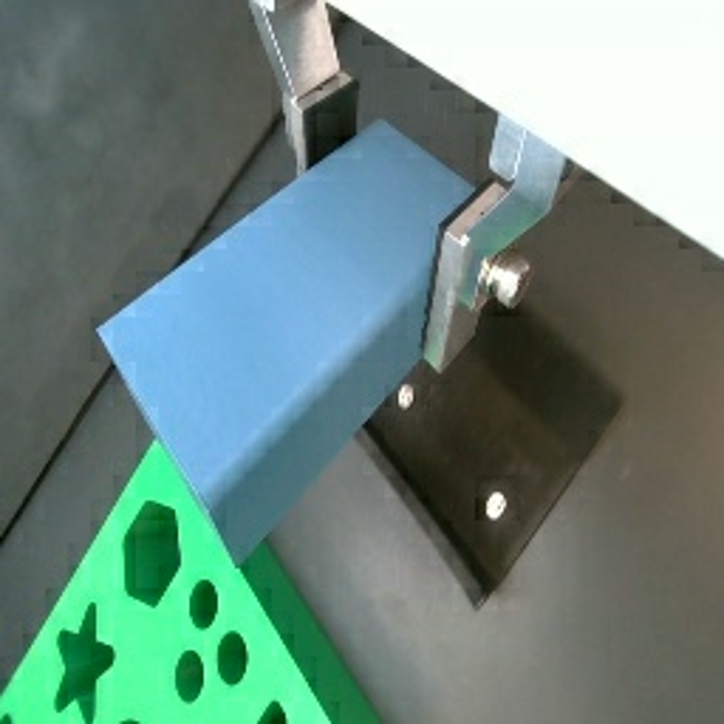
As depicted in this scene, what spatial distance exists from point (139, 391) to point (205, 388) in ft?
0.052

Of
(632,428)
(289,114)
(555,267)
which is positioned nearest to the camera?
(289,114)

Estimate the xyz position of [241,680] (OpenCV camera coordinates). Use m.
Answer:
(-0.064, 0.136, 0.253)

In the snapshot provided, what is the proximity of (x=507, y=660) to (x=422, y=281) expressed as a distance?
19.8 centimetres

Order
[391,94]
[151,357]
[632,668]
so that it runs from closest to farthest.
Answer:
[151,357], [632,668], [391,94]

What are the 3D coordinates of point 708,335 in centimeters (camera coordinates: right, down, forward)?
(19.9, -1.3, 24.5)

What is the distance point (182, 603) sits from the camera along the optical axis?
278 millimetres

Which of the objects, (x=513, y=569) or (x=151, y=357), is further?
(x=513, y=569)

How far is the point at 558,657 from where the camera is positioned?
0.240 m

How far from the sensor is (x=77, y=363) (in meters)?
0.402

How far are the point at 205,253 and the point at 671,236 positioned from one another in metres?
0.271

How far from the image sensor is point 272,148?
0.397 metres

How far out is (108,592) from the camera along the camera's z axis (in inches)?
11.86

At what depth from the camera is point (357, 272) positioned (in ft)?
0.425

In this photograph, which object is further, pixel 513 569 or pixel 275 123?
pixel 275 123

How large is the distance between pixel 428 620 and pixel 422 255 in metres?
0.197

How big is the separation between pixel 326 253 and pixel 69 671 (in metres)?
0.314

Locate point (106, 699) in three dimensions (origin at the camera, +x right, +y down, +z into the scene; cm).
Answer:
(-16.0, 16.3, 28.4)

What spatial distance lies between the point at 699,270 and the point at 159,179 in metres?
0.399

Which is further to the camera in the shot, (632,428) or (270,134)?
(270,134)

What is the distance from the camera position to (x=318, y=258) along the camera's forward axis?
13.2 centimetres

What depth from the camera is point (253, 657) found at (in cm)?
25.3

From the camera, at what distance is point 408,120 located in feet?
1.149
